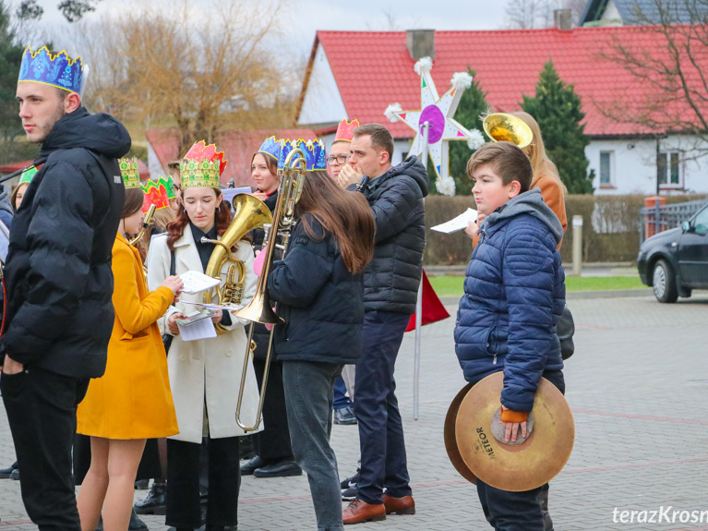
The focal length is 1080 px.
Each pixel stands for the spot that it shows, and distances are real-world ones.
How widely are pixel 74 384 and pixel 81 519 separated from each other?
1122 millimetres

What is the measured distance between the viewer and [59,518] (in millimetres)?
4035

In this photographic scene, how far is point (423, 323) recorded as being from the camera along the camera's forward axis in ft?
27.7

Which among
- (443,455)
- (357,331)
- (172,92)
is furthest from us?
(172,92)

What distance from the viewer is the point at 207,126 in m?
35.3

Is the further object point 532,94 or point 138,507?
point 532,94

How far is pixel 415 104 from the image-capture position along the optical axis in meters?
41.4

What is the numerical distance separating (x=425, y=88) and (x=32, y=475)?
6.10 metres

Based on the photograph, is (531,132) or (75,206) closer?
(75,206)

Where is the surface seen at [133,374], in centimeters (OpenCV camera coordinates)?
(-101, 50, 495)

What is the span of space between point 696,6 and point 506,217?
29.3 meters

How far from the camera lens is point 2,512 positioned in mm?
6180

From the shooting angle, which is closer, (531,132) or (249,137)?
(531,132)

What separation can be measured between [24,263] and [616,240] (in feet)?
87.7

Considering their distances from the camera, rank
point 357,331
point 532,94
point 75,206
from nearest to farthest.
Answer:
point 75,206
point 357,331
point 532,94

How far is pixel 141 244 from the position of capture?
7305 millimetres

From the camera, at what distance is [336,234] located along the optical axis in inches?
192

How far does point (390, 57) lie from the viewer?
43125 millimetres

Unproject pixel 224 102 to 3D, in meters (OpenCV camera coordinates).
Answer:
(-4.20, -5.32, 35.16)

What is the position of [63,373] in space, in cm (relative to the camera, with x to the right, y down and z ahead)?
(-108, 40, 403)

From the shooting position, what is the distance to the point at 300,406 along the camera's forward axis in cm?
486

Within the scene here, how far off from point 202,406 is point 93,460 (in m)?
0.67

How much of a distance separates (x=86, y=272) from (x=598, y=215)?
2642 cm
